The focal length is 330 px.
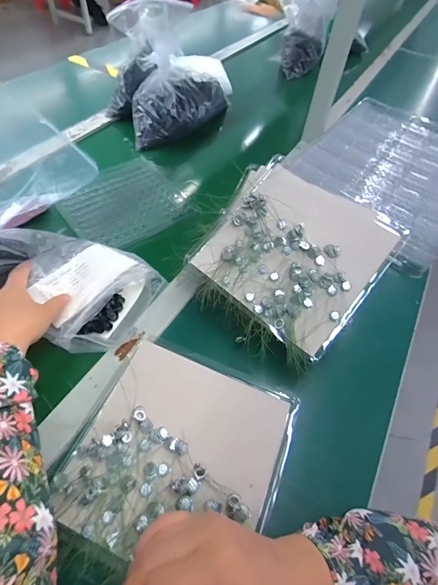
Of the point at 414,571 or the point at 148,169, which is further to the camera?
the point at 148,169

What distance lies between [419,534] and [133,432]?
0.281 meters

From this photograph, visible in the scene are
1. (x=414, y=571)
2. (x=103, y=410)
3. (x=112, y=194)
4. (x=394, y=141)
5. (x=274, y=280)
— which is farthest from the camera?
(x=394, y=141)

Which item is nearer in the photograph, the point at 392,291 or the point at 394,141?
the point at 392,291

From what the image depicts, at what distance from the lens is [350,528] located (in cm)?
27.1

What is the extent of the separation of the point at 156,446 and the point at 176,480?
0.130 ft

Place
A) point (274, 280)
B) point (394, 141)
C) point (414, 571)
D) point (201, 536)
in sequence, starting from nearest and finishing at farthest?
point (201, 536), point (414, 571), point (274, 280), point (394, 141)

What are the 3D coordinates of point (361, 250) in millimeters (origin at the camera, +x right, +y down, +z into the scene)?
(240, -71, 547)

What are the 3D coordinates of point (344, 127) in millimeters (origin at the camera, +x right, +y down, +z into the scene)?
(279, -367, 726)

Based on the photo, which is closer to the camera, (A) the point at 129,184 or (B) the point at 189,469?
(B) the point at 189,469

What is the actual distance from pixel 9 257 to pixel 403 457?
1.451 metres

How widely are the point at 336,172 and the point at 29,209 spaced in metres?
0.556

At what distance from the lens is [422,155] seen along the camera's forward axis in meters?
0.692

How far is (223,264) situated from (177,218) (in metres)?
0.202

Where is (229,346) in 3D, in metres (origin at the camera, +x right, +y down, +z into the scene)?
(0.014, 0.072, 0.432)

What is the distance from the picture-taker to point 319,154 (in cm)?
66.7

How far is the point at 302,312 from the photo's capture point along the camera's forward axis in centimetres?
39.4

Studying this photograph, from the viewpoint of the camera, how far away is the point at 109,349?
0.419 meters

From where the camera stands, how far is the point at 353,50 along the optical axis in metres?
1.318

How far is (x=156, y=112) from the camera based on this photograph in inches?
27.69

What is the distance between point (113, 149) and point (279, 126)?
61.4cm

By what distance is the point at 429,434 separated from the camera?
4.085 feet

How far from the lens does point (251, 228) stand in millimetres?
434
